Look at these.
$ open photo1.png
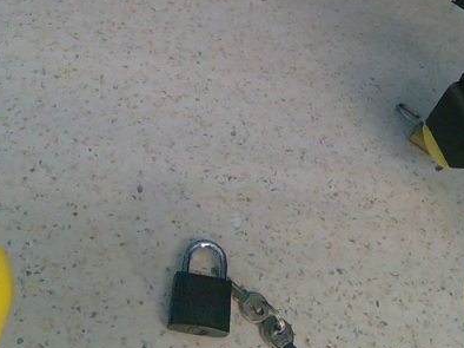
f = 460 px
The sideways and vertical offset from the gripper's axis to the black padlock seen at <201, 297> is 0.7 in left and 5.0 in down.
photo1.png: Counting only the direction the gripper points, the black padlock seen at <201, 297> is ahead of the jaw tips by 4.0 in.
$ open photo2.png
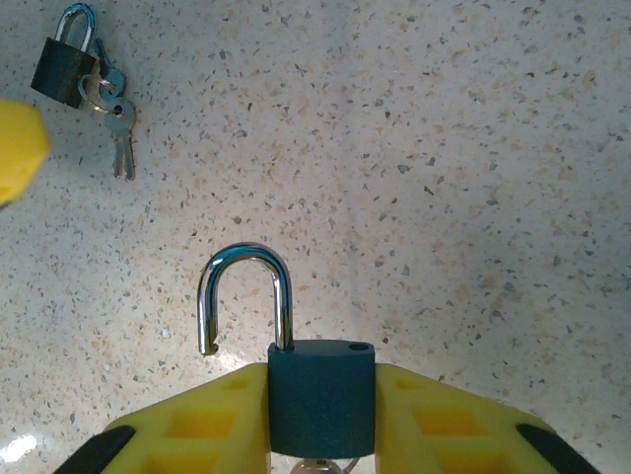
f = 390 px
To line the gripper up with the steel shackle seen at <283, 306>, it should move 0.3 in left and 0.9 in up.
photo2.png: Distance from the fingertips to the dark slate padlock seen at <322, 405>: 0.5 in.
